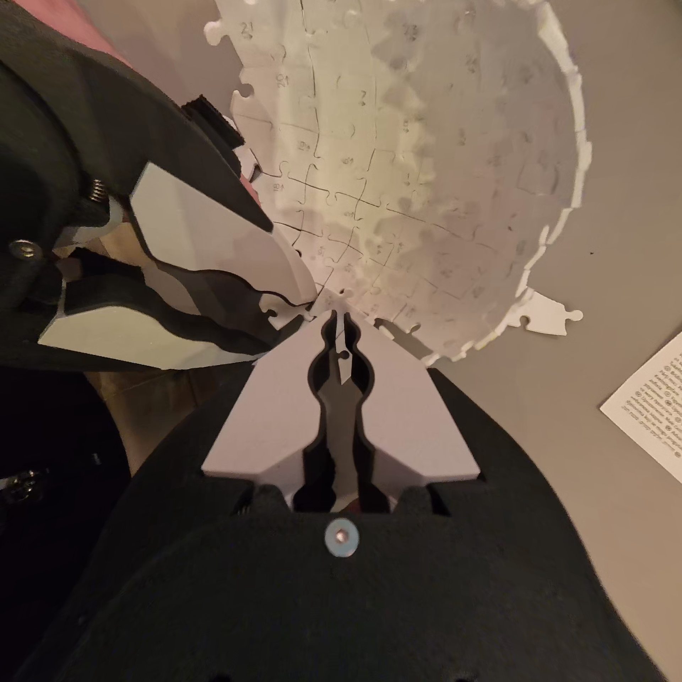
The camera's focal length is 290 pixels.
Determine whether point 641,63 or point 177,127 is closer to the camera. point 177,127
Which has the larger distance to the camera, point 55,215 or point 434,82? point 434,82
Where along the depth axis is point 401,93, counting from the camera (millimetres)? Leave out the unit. 113
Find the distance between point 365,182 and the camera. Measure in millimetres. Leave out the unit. 146
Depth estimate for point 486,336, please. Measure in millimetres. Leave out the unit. 101
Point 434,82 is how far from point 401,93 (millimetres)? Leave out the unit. 15
